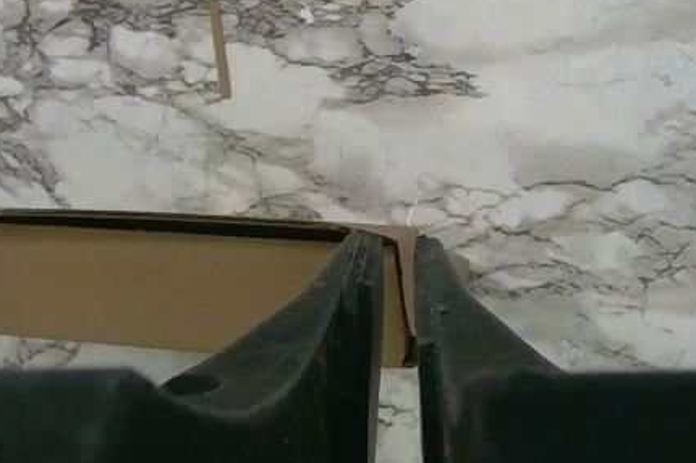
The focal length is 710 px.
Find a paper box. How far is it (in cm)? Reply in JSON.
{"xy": [25, 280], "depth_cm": 18.4}
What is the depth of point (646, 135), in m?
0.303
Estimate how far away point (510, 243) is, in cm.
30.2
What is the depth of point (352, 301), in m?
0.107
